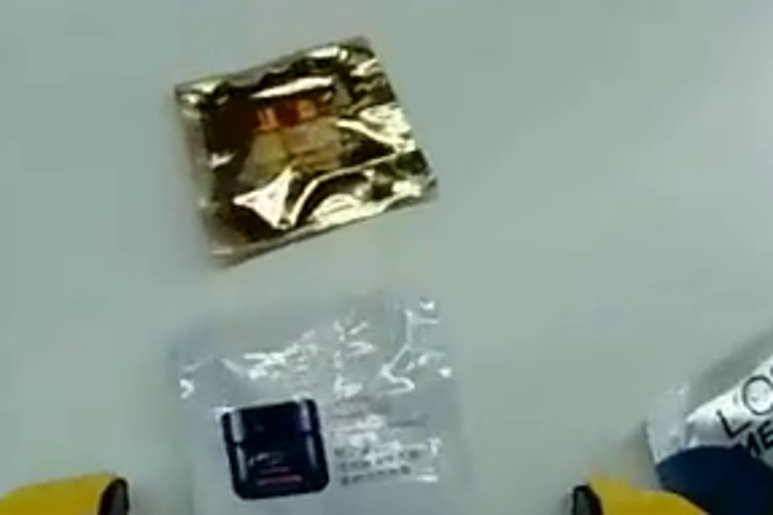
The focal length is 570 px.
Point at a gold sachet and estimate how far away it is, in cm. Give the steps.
Pixel: (303, 138)
Endpoints: (199, 175), (399, 111)
Apparent size = √((399 − 199)² + (175 − 111)²) = 210 px
True size ≈ 6.0 cm
Depth = focal length × true size ÷ apparent size = 570 × 6.0 ÷ 210 = 16.3 cm
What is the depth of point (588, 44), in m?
0.177
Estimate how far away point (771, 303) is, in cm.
13.4
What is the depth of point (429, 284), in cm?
14.1
